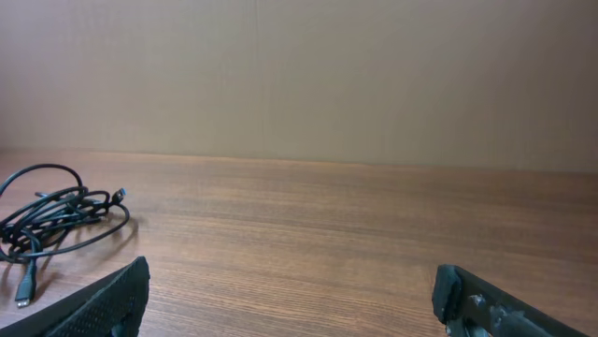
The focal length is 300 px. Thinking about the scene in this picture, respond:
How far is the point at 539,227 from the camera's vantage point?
0.406m

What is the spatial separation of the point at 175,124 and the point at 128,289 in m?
0.657

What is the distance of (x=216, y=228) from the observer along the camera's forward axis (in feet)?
1.434

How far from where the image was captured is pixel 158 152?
0.728m

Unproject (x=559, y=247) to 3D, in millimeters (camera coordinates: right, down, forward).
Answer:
(325, 99, 371)

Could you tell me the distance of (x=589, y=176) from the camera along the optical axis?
53.2cm

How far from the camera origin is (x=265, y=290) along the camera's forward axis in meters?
0.330

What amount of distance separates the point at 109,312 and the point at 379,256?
0.340 metres

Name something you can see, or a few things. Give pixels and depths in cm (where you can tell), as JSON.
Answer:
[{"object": "cables", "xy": [55, 222]}, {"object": "plain beige wall", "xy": [308, 75], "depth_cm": 57.9}]

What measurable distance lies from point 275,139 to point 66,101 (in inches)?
20.54

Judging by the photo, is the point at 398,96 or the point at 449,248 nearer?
the point at 449,248

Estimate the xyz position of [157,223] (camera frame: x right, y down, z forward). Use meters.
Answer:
(-0.209, 0.084, 0.456)

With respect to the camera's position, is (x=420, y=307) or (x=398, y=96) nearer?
(x=420, y=307)

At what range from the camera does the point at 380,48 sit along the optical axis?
0.534 metres

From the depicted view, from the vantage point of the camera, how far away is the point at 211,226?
0.445 meters

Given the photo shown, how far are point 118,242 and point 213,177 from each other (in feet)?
0.706

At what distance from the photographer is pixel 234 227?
438mm

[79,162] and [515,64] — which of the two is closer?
[515,64]
